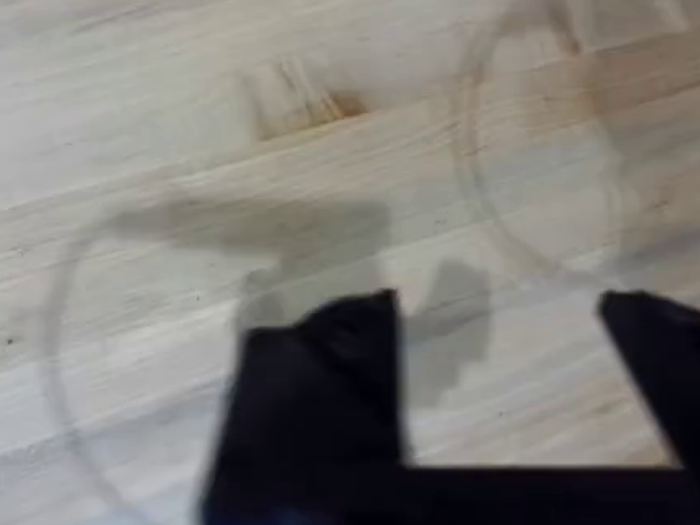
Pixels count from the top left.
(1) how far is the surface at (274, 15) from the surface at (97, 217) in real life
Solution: Around 16.9 cm, point to point.
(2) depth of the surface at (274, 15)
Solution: The surface at (274, 15) sits about 37.9 cm away.
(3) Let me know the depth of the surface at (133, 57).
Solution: 36.5 cm from the camera.
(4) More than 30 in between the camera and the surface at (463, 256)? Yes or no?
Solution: No.
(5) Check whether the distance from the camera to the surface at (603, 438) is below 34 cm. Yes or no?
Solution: No.
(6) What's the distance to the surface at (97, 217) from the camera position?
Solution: Depth: 36.4 cm.
